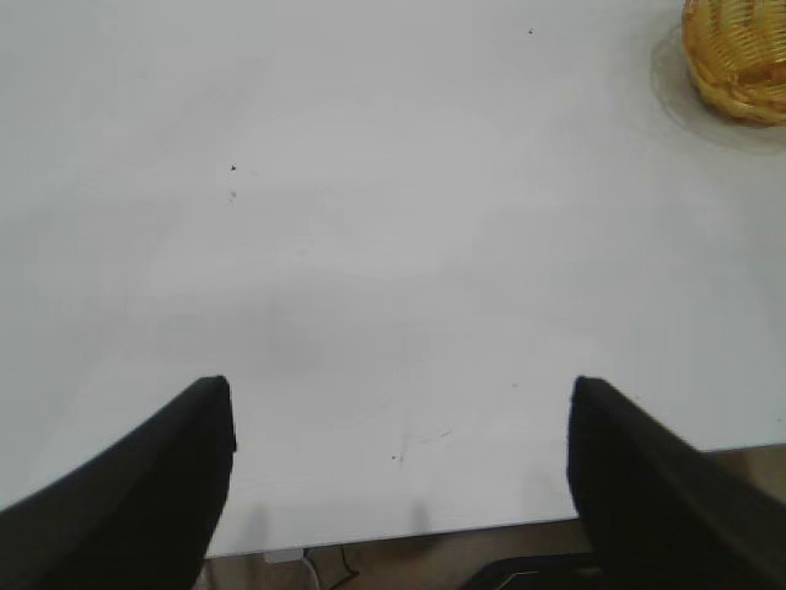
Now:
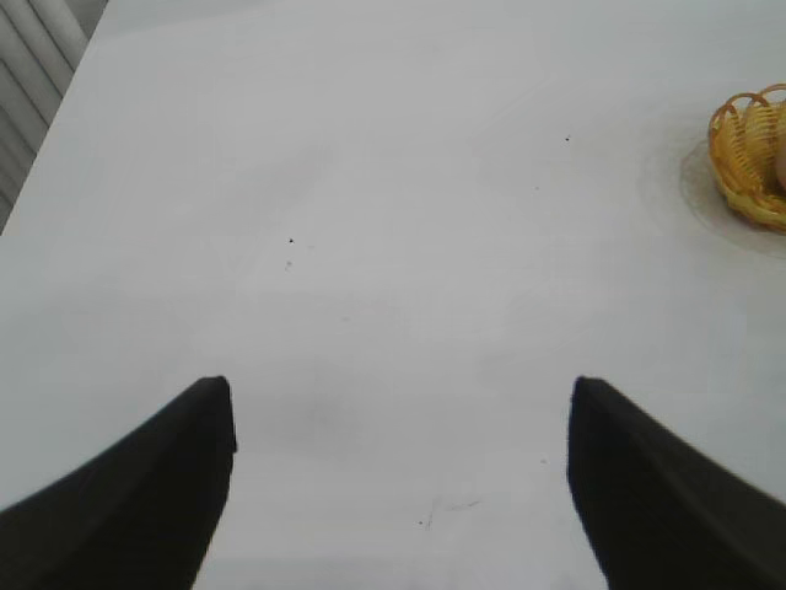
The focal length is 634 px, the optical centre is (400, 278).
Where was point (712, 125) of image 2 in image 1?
[686, 9]
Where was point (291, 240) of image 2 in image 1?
[233, 168]
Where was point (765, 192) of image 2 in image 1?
[741, 82]
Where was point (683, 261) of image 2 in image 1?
[654, 163]
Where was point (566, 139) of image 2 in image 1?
[529, 31]
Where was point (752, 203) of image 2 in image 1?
[727, 96]
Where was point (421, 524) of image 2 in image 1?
[394, 458]
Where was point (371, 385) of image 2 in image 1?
[333, 319]
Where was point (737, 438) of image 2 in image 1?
[709, 346]
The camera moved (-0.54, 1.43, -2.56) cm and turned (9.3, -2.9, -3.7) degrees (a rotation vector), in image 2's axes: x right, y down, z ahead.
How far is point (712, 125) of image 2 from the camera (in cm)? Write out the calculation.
Match in image 1: (686, 9)
Lens distortion: small
Without the rotation = (686, 9) rotated by (-9.3, 2.9, 3.7) degrees = (723, 138)
Parallax in y = 138 − 125 = 13 px
Pixels from centre = 138 − 278 = -140 px
Depth = (focal length × move down − pixels from centre × move ahead) / parallax = (634 × 1.43 − (-140) × (-2.56)) / 13 = (906.62 − 358.4) / 13 = 548.22 / 13 = 42.2 cm
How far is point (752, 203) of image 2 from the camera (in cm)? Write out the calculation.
Match in image 1: (727, 96)
Lens distortion: small
Without the rotation = (727, 96) rotated by (-9.3, 2.9, 3.7) degrees = (766, 222)
Parallax in y = 222 − 203 = 19 px
Pixels from centre = 222 − 278 = -56 px
Depth = (focal length × move down − pixels from centre × move ahead) / parallax = (634 × 1.43 − (-56) × (-2.56)) / 19 = (906.62 − 143.36) / 19 = 763.26 / 19 = 40.2 cm
